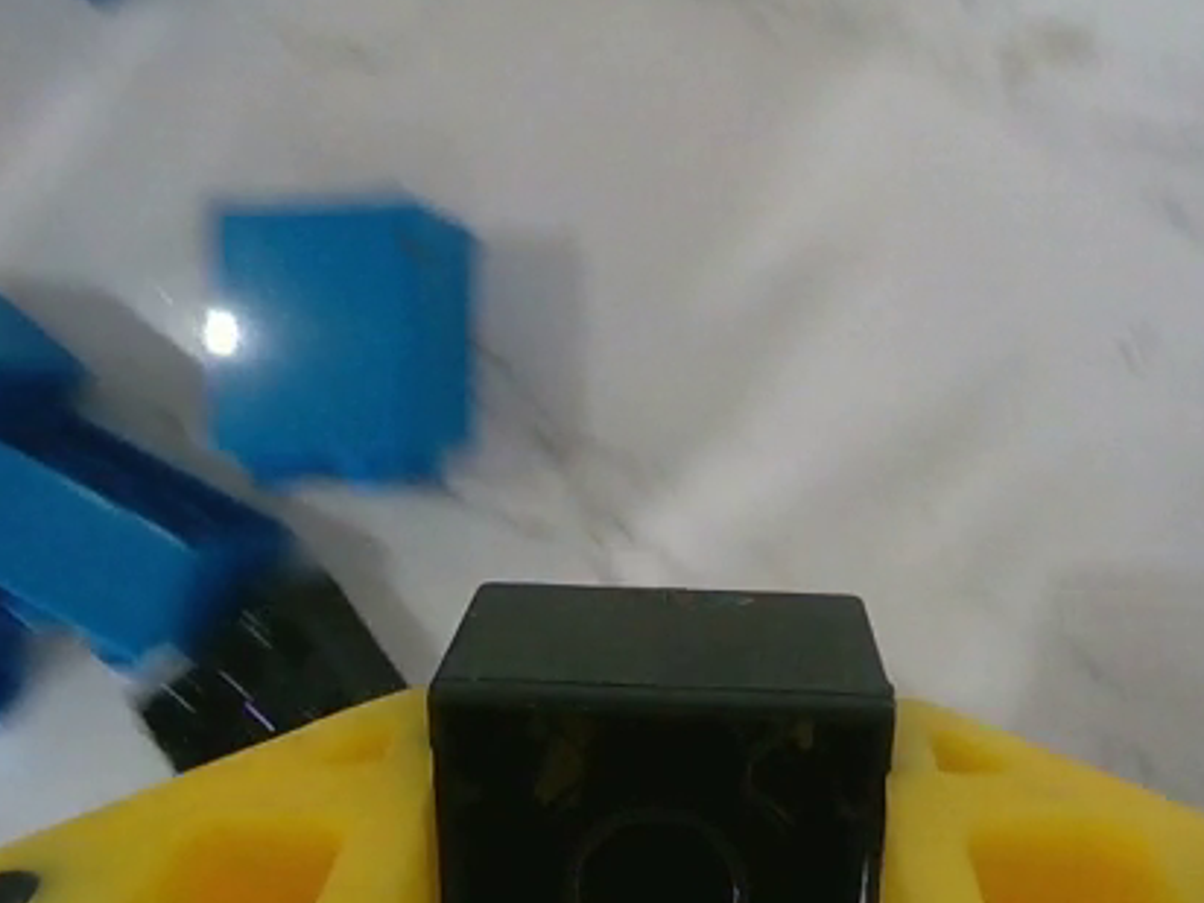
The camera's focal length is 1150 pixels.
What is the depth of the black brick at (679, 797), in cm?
7.4
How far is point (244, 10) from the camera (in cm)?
21.0
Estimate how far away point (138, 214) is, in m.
0.210
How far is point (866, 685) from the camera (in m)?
0.079
